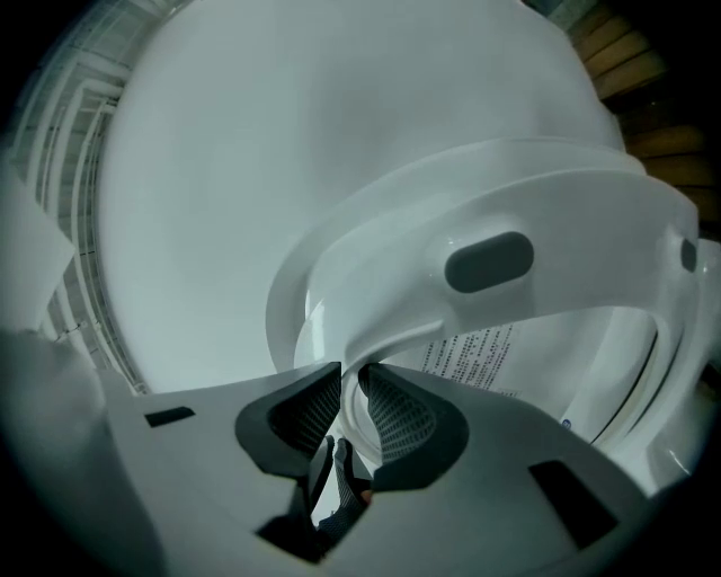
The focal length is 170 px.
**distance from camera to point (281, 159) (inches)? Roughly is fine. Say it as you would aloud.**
eight inches

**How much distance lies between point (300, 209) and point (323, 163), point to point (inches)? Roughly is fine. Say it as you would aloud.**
three inches

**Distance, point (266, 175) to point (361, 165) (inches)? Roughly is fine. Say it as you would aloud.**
five inches

